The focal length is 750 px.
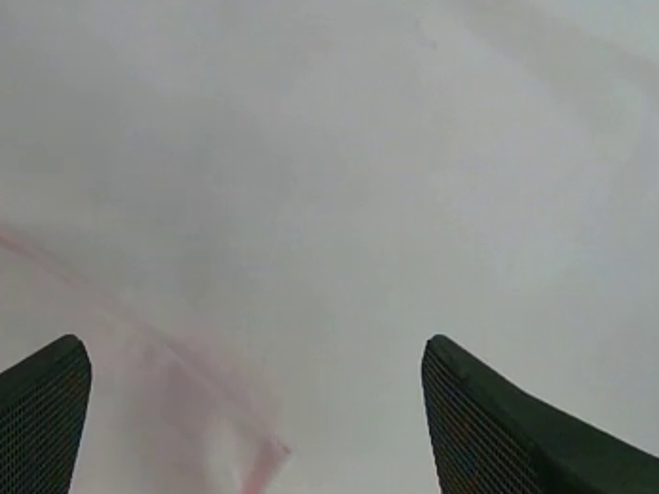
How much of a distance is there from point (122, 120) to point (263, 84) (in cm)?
5.1

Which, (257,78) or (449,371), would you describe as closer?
(449,371)

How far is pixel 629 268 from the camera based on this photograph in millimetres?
340

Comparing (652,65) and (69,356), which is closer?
(69,356)

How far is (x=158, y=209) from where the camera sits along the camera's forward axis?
0.826 ft

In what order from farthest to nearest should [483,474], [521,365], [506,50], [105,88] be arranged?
[521,365]
[506,50]
[105,88]
[483,474]

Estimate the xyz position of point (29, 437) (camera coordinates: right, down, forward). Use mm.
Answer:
(-47, 30, 113)

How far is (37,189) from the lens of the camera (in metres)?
0.235

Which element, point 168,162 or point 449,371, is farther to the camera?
point 168,162

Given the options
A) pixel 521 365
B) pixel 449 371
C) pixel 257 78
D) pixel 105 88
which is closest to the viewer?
pixel 449 371

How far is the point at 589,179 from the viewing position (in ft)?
1.065

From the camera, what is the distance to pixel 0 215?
231 mm

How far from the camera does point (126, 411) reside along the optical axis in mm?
255

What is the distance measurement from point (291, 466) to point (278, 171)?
0.368ft

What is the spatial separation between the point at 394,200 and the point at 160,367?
107 mm

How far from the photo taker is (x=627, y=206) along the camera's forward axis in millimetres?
335

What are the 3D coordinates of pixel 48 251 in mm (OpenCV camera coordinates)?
(-92, 2, 238)

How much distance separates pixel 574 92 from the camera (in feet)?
1.036

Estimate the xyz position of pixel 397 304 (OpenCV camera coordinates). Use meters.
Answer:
(0.026, 0.023, 0.294)

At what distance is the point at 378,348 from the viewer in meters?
0.293

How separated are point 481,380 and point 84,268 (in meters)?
0.166

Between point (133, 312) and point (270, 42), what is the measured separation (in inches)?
4.14

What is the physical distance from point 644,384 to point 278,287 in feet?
0.621
